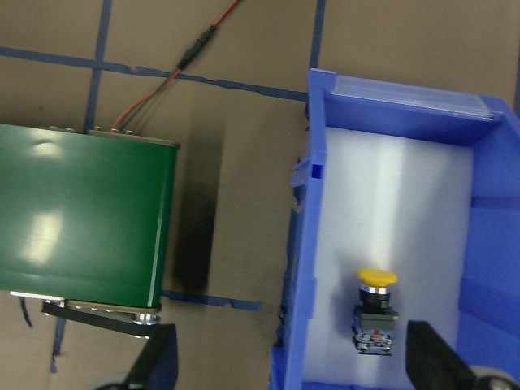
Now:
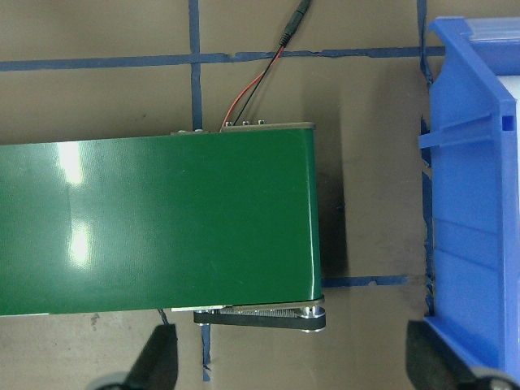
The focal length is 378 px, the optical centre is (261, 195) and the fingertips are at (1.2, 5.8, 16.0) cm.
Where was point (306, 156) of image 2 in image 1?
[165, 171]
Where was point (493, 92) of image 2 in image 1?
[312, 141]
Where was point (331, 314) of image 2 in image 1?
[183, 328]
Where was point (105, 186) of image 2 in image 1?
out of view
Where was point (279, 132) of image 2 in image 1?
[143, 144]
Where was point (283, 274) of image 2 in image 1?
[123, 278]
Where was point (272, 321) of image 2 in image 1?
[108, 322]
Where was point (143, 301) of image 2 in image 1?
out of view
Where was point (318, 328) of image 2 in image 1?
[147, 335]
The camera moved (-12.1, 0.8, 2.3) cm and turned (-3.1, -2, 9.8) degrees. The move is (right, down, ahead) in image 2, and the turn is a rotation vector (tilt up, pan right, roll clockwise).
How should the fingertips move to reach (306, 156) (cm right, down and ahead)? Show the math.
Match in image 1: (165, 171)
Lens distortion: small
Corrected for the turn = (165, 171) rotated by (3.1, 2, -9.8) degrees = (174, 166)
Shift in x = 174 − 306 = -132 px
Pixels from centre = 174 − 261 = -87 px
Depth = (focal length × move right − pixels from centre × move ahead) ÷ shift = (378 × (-12.1) − (-87) × 2.3) ÷ (-132) = (-4573.8 − (-200.1)) ÷ (-132) = -4373.7 ÷ (-132) = 33.1 cm
Right of the camera = (x − centre x) × depth ÷ focal length = (306 − 261) × 33.1 ÷ 378 = 3.9 cm
Down from the camera = (y − centre y) × depth ÷ focal length = (156 − 195) × 33.1 ÷ 378 = -3.4 cm
Offset = (right, down, depth) − fingertips = (3.9, -3.4, 33.1) − (1.2, 5.8, 16.0) = (2.7, -9.2, 17.1) cm
Between the fingers? no
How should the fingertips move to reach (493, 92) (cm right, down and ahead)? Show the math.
Match in image 1: (312, 141)
Lens distortion: small
Corrected for the turn = (312, 141) rotated by (3.1, 2, -9.8) degrees = (314, 111)
Shift in x = 314 − 493 = -179 px
Pixels from centre = 314 − 261 = 53 px
Depth = (focal length × move right − pixels from centre × move ahead) ÷ shift = (378 × (-12.1) − 53 × 2.3) ÷ (-179) = (-4573.8 − 121.9) ÷ (-179) = -4695.7 ÷ (-179) = 26.2 cm
Right of the camera = (x − centre x) × depth ÷ focal length = (493 − 261) × 26.2 ÷ 378 = 16.1 cm
Down from the camera = (y − centre y) × depth ÷ focal length = (92 − 195) × 26.2 ÷ 378 = -7.1 cm
Offset = (right, down, depth) − fingertips = (16.1, -7.1, 26.2) − (1.2, 5.8, 16.0) = (14.9, -12.9, 10.2) cm
Between the fingers? no
